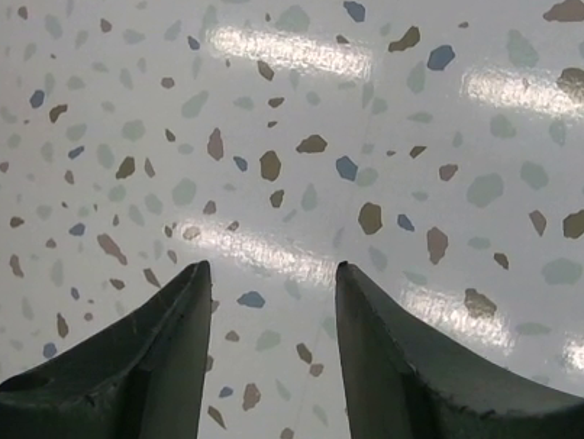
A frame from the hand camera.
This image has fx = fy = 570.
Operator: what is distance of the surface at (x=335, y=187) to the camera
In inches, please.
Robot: From where the picture was taken, the surface at (x=335, y=187) is about 13.6 inches away.
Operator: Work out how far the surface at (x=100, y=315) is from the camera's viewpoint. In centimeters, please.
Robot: In camera coordinates, the surface at (x=100, y=315) has a depth of 42.3 centimeters.
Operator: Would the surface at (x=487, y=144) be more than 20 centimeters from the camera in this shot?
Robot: yes
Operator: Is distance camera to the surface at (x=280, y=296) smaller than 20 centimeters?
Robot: no
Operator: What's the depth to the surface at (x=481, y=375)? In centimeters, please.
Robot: The surface at (x=481, y=375) appears at a camera distance of 7.9 centimeters.
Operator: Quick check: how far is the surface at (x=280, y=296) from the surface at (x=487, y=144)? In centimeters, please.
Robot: The vector from the surface at (x=280, y=296) to the surface at (x=487, y=144) has a length of 15.5 centimeters.
